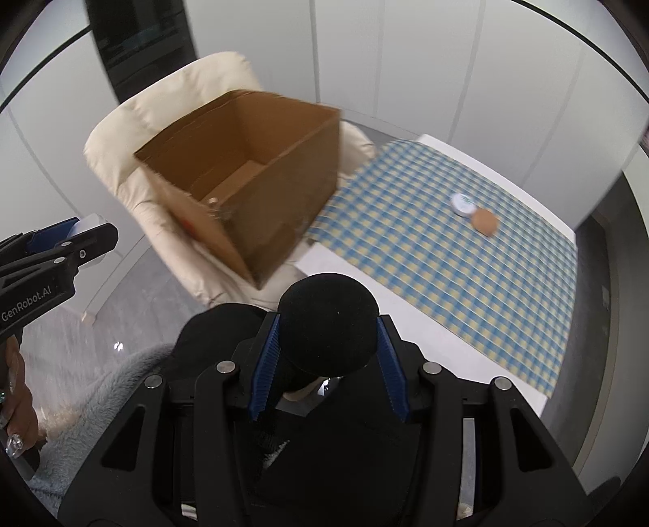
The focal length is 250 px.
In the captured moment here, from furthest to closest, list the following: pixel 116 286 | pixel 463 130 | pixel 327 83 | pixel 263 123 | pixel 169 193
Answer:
pixel 327 83 > pixel 463 130 > pixel 116 286 > pixel 263 123 > pixel 169 193

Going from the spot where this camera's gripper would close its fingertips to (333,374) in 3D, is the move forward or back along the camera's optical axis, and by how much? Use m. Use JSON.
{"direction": "back", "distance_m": 0.021}

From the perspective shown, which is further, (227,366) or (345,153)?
(345,153)

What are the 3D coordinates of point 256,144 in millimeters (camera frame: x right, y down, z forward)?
(-172, -279, 565)

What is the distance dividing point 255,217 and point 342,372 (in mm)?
265

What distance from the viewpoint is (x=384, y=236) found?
1.472ft

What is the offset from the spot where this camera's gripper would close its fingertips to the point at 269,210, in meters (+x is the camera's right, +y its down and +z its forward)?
(-0.081, -0.101, 0.218)

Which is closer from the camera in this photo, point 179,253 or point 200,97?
point 179,253

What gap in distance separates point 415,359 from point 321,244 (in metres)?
0.371

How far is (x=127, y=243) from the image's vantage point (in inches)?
35.17

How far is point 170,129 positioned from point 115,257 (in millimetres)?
850

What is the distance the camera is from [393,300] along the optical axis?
15.27 inches

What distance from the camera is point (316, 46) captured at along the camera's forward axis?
3.638ft

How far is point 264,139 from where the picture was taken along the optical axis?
1.751ft

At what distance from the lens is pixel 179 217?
42.1 centimetres

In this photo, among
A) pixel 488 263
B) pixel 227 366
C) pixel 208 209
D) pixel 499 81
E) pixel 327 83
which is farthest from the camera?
pixel 327 83

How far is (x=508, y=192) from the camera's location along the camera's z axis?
0.510 metres

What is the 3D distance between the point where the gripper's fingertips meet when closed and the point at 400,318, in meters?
0.277

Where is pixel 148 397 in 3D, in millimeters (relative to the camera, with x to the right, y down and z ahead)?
(-54, 43, 53)

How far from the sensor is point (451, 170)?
0.544 m

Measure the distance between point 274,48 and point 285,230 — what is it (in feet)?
3.824

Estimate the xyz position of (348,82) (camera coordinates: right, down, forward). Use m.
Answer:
(0.135, -1.032, 1.228)

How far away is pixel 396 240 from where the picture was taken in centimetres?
44.5

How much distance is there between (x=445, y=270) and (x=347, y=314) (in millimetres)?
355

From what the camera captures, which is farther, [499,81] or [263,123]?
[499,81]

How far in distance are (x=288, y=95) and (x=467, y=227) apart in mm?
1287

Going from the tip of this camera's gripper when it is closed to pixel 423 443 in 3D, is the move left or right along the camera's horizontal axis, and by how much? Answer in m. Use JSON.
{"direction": "right", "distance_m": 0.024}
